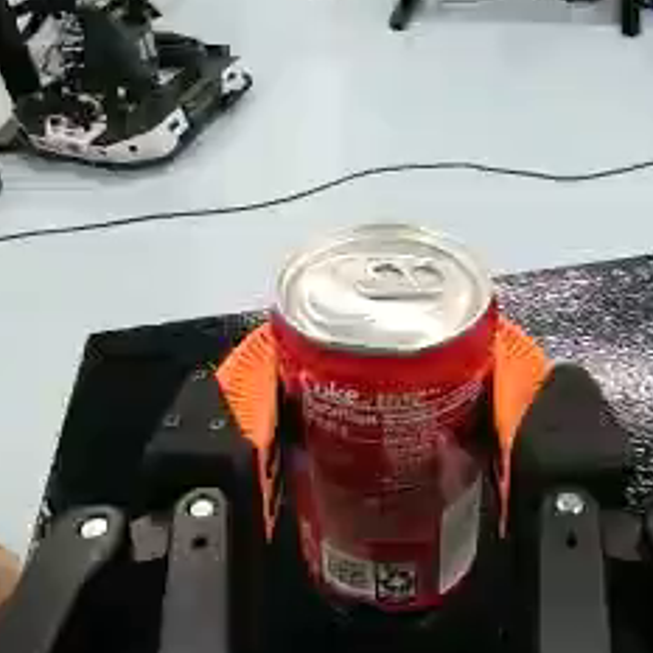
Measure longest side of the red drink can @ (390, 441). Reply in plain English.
It's about 11.1 centimeters long.
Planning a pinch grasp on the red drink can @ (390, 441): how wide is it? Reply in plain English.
I'd estimate 4.4 centimeters.
